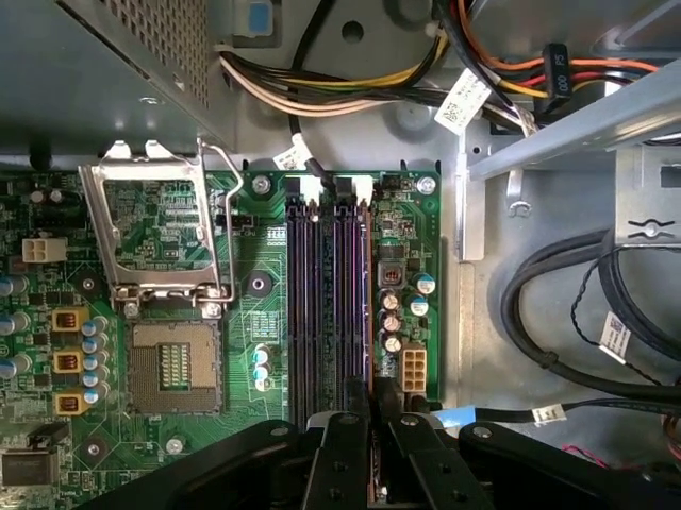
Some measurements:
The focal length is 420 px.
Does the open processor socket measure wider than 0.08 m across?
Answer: no
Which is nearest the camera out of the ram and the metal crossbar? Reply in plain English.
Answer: Looking at the ram and the metal crossbar, the camera sits closer to the metal crossbar.
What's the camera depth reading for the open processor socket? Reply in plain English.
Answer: The open processor socket appears at a camera distance of 0.185 m.
